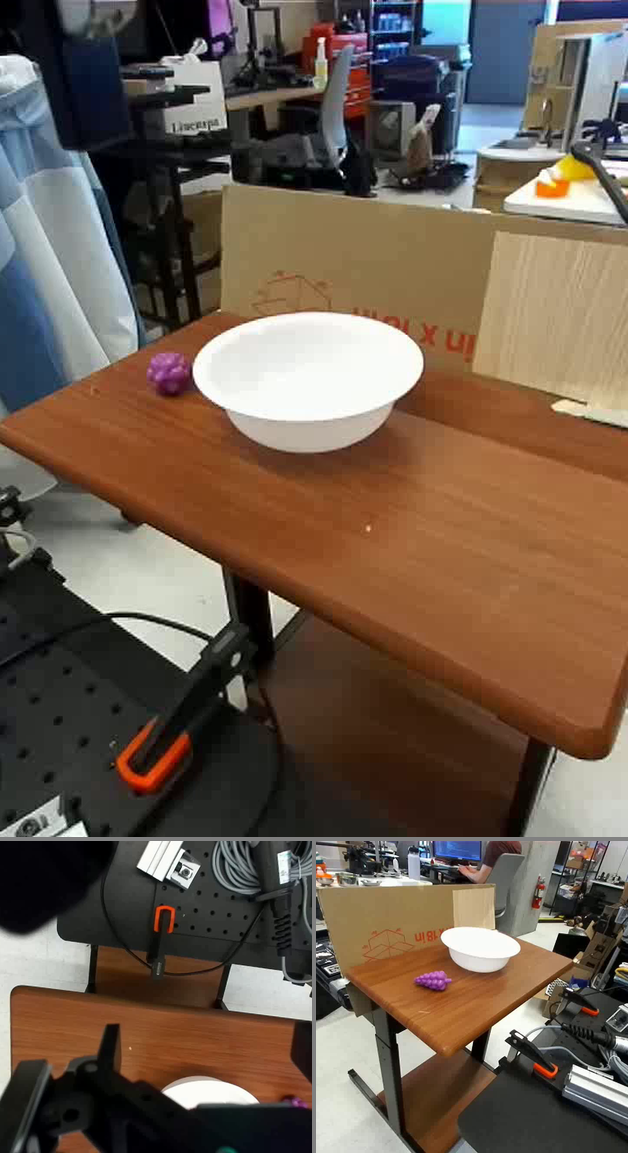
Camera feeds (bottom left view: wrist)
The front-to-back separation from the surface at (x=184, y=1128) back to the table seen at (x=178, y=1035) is 44.6 cm.
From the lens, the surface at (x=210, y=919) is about 47.9 cm away.
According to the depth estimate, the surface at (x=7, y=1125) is 8.5 cm from the camera.
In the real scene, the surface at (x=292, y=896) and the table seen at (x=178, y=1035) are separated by 27.6 cm, point to point.
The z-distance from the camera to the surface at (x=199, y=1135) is 7.3 cm.
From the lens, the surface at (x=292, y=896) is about 48.0 cm away.
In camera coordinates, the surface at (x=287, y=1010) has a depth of 139.6 cm.
